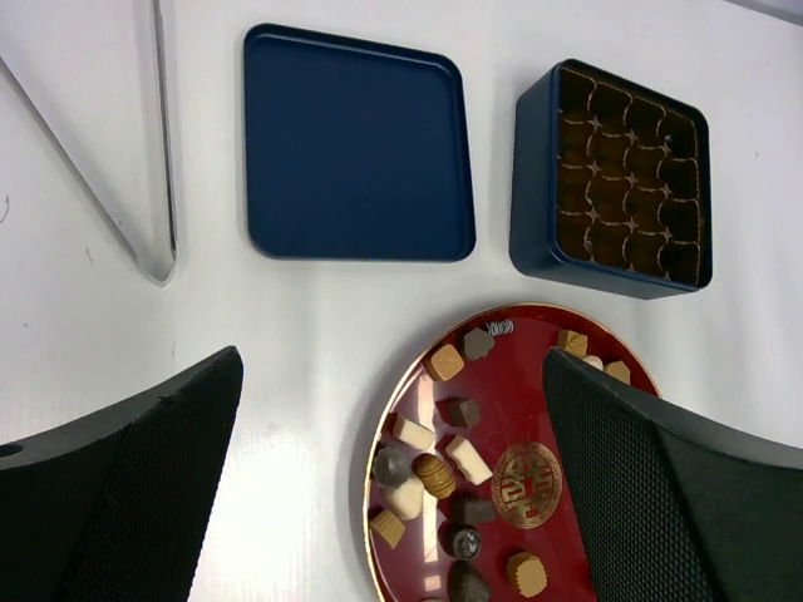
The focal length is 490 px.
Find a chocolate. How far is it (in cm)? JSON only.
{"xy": [469, 582], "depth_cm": 36.5}
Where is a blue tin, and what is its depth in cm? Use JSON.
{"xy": [611, 207], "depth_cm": 44.5}
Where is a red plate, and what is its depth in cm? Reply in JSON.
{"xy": [503, 381], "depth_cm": 41.6}
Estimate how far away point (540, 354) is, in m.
0.432
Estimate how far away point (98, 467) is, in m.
0.078
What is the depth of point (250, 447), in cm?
33.7
